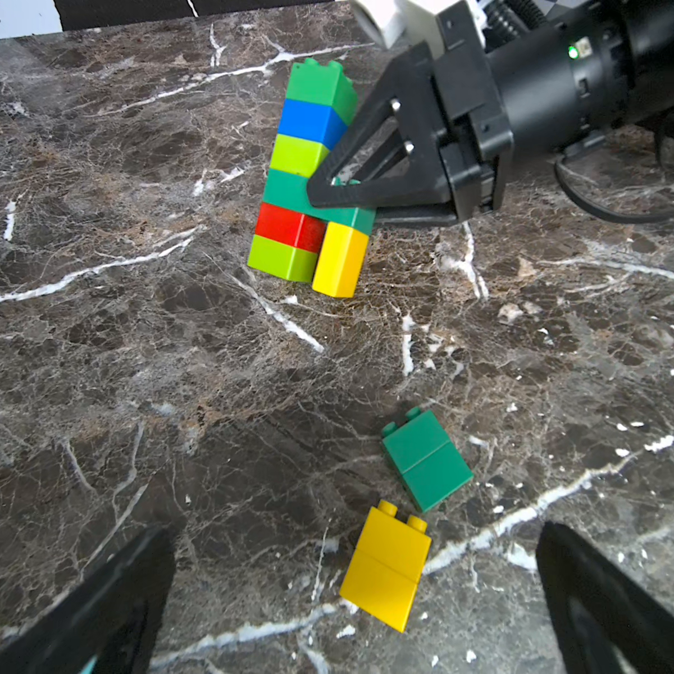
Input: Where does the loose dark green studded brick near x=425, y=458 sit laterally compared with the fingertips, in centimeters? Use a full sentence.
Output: Compared with the fingertips, the loose dark green studded brick near x=425, y=458 sits off to the side by 4.0 cm to the right.
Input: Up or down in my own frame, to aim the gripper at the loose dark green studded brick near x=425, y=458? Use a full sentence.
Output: To aim directly at the loose dark green studded brick near x=425, y=458, the end effector must shift, in its own frame, down.
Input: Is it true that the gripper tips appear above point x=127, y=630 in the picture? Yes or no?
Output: Yes.
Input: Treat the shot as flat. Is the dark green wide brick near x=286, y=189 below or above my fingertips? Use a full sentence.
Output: The dark green wide brick near x=286, y=189 appears above the fingertips in the shot.
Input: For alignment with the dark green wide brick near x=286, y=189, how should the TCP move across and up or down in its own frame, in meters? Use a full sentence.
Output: Aligning the claw with the dark green wide brick near x=286, y=189 in the gripper frame takes 0.037 m to the left and 0.054 m up.
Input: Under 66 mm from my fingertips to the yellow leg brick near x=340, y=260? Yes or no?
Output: No.
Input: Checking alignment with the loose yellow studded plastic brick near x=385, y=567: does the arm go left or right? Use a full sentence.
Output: To line up with the loose yellow studded plastic brick near x=385, y=567, the gripper must shift right.
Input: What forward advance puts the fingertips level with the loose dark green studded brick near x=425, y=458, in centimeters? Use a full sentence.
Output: The loose dark green studded brick near x=425, y=458 lies ahead of the gripper tips, along the gripper axis, by 8.3 cm.
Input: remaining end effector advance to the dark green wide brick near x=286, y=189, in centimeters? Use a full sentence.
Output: Only counting the approach direction, the dark green wide brick near x=286, y=189 is forward of the fingertip plane by 17.7 cm.
